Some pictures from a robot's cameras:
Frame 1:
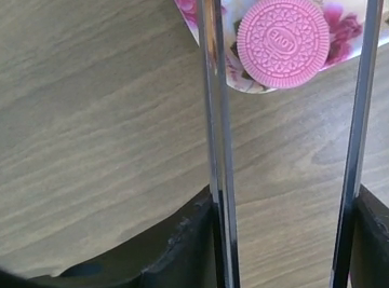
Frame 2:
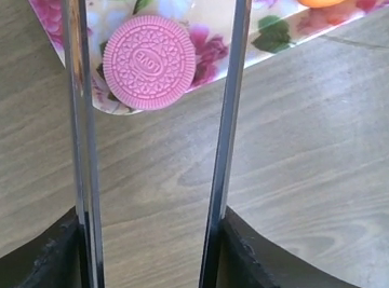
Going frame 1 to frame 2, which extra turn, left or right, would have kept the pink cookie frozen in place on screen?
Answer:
left
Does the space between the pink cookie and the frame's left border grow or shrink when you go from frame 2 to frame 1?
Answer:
grow
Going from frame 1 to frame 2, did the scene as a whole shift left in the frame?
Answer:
yes
